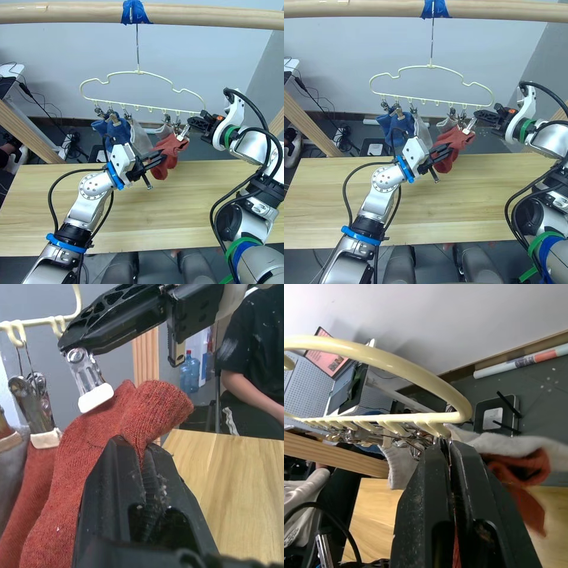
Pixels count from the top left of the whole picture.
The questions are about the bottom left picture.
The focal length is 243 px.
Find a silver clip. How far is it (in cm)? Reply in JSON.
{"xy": [88, 382], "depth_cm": 14.2}
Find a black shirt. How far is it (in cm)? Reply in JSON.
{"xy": [264, 358], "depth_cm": 85.6}
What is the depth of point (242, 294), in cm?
14.6
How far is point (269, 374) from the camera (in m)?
0.87
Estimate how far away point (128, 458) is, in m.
0.07
